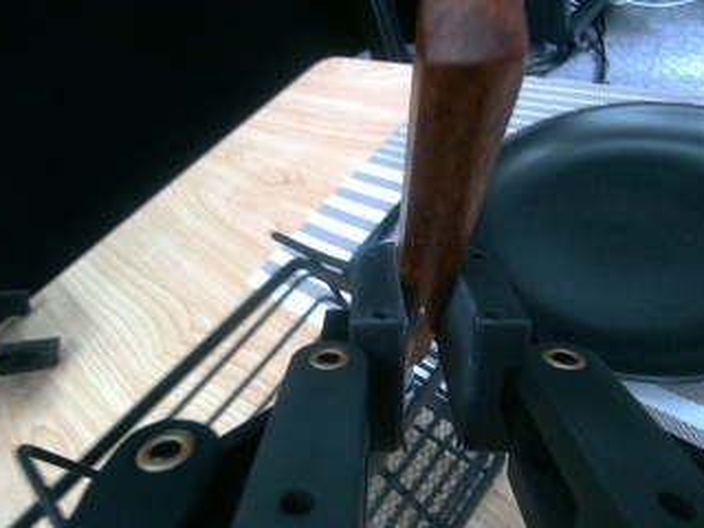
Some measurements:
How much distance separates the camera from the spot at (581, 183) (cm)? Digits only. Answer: 30.9
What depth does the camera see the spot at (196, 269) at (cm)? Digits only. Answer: 40.5
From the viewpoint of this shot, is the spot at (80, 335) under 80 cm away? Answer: Yes.
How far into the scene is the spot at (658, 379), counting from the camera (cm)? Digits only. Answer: 19.9
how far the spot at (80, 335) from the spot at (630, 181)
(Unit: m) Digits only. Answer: 0.428
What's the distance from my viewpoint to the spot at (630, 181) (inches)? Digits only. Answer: 11.7
